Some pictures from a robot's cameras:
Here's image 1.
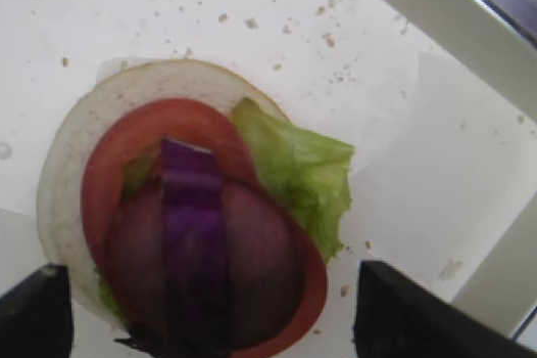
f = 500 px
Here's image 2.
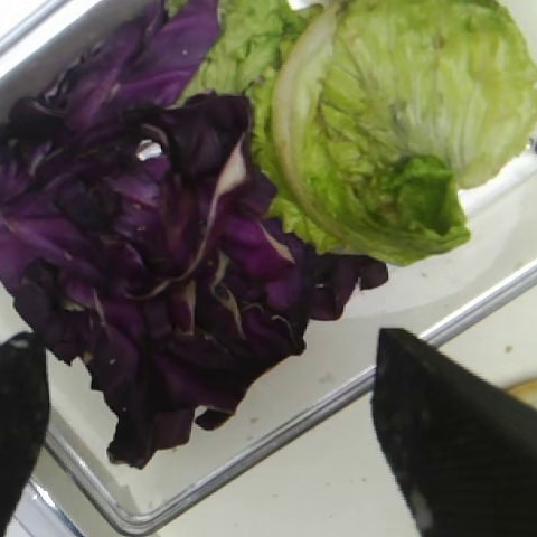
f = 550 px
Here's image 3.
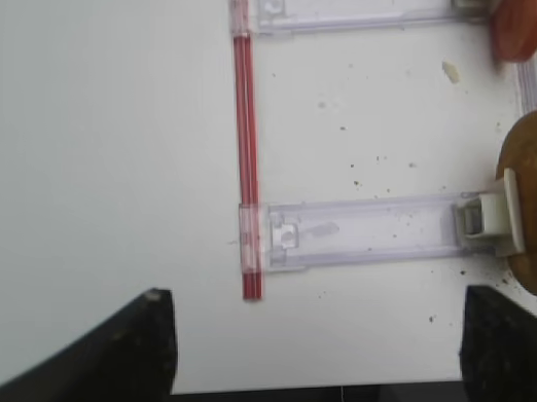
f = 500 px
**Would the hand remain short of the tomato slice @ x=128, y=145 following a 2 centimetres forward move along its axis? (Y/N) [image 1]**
Y

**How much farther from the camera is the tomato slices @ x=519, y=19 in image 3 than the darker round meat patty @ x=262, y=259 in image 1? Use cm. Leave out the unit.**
11.6

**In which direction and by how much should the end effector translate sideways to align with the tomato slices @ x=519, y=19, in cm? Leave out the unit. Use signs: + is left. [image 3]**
-10.3

